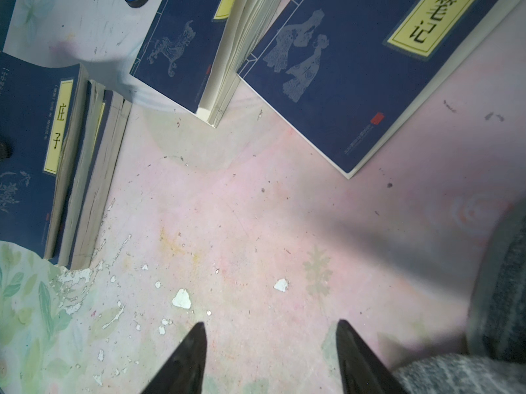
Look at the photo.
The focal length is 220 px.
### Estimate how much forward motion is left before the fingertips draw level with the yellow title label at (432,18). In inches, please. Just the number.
4.4

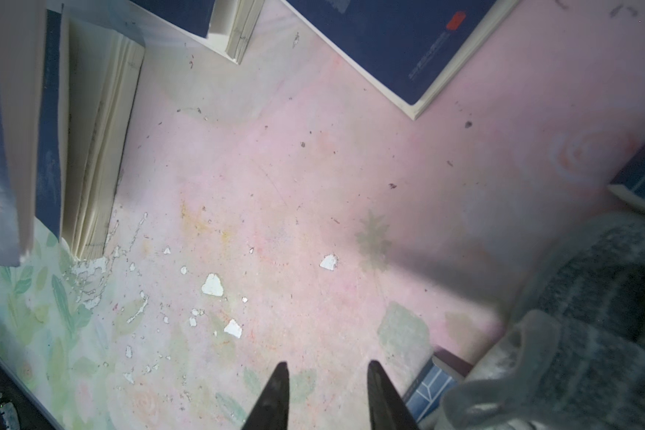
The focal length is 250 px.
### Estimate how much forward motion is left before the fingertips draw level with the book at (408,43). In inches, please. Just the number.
3.6

